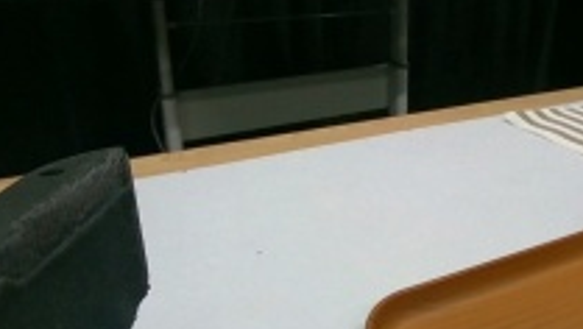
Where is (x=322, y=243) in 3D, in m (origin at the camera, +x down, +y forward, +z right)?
(0.047, 0.358, 0.019)

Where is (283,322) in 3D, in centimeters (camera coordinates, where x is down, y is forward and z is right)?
(7.4, 28.8, -0.3)

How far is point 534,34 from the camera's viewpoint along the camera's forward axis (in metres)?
1.936

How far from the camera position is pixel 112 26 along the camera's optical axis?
66.85 inches

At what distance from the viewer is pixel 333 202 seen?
0.410 m

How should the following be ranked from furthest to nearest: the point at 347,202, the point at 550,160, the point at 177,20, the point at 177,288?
the point at 177,20, the point at 550,160, the point at 347,202, the point at 177,288

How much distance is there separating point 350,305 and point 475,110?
1.306 feet

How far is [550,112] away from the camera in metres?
0.583

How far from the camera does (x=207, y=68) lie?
1841 millimetres

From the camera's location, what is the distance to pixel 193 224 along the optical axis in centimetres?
39.2

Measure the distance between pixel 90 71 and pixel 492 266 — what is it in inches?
61.94

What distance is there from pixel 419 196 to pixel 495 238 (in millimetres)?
75

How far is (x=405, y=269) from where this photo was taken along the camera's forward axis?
32.4cm

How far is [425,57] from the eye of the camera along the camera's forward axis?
190.8 centimetres

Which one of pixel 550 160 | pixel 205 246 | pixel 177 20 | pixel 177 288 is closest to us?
pixel 177 288

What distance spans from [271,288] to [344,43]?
1.638 m

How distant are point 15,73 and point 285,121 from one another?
0.689 metres

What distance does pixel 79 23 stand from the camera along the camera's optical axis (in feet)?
5.492

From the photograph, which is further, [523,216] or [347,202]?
[347,202]

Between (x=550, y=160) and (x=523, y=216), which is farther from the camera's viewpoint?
(x=550, y=160)

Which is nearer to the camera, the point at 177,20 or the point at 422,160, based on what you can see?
the point at 422,160

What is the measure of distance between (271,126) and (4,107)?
2.210 ft

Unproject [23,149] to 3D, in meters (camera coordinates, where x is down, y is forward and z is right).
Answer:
(-0.037, 1.716, -0.681)
